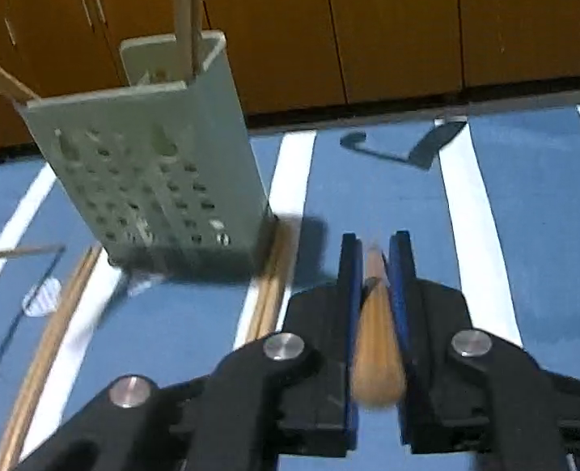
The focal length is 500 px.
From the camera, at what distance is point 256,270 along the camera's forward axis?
32.7 cm

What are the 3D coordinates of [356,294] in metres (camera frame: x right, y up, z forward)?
(0.013, -0.012, 0.099)

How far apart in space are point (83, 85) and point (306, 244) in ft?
5.188

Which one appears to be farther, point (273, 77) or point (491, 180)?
point (273, 77)

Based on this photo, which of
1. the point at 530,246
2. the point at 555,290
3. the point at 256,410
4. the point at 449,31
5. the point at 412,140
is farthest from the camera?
the point at 449,31

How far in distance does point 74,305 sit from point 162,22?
1314 mm

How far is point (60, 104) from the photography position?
0.826 feet

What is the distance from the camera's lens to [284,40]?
1.420 metres

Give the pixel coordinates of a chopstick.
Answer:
(375, 347)

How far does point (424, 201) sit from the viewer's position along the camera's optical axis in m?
0.342

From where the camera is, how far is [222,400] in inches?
2.75

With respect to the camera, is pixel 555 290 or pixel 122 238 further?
pixel 122 238

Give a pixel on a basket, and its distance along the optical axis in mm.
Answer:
(152, 166), 275 mm

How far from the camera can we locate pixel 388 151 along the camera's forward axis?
39.1 centimetres

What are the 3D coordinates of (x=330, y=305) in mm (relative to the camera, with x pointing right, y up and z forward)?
(7, -13, 94)

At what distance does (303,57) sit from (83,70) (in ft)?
2.601

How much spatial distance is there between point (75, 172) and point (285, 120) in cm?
139.8

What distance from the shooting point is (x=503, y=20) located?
127.0 cm

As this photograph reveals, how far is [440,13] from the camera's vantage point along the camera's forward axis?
128.9cm
